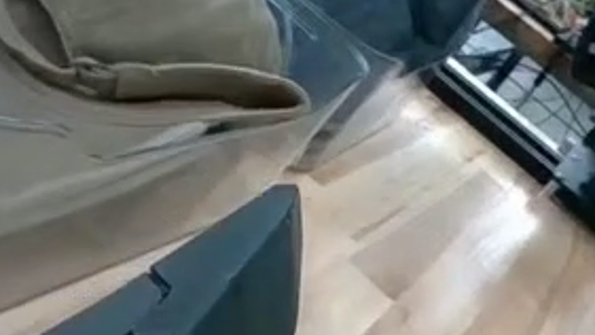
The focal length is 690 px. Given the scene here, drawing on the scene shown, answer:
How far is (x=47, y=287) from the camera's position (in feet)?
1.013

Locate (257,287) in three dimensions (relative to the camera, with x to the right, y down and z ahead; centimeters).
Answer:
(-0.4, 1.5, 8.8)

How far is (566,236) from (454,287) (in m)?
0.241

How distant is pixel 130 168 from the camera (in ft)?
0.979

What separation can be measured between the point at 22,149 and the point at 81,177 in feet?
0.093

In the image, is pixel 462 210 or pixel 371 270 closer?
pixel 371 270

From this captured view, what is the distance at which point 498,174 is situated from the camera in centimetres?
69.0

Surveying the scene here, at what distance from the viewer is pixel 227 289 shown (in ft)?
0.254

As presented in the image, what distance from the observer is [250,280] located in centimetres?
8.5

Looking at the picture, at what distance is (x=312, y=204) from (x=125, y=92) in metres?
0.172

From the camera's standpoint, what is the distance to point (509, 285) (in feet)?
1.681

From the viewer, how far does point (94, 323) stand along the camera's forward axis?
68mm

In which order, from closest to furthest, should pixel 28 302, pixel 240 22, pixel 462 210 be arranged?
pixel 28 302 < pixel 240 22 < pixel 462 210

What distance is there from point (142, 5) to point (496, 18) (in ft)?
5.345

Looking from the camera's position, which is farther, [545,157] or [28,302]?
[545,157]

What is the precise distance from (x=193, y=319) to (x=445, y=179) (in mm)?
554

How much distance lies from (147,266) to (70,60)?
10.1cm

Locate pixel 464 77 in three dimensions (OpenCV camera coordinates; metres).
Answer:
(0.213, -0.114, 0.851)

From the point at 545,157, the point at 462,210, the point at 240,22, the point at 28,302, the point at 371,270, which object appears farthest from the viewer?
the point at 545,157

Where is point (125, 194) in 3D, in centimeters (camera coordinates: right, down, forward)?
(-7.0, 1.0, 31.3)

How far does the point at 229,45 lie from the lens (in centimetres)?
35.9

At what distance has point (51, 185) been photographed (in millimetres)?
286

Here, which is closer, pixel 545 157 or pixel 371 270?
pixel 371 270
